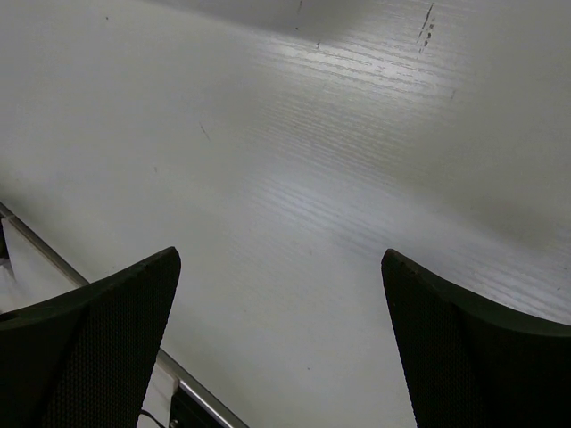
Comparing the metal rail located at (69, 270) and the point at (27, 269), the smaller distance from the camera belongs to the metal rail located at (69, 270).
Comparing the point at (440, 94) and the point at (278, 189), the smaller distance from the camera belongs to the point at (440, 94).
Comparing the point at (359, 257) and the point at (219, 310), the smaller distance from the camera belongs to the point at (359, 257).
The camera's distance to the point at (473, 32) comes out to 0.151 metres.
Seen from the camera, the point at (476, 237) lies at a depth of 0.170 metres.
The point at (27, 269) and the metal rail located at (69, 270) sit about 0.144 metres from each other.
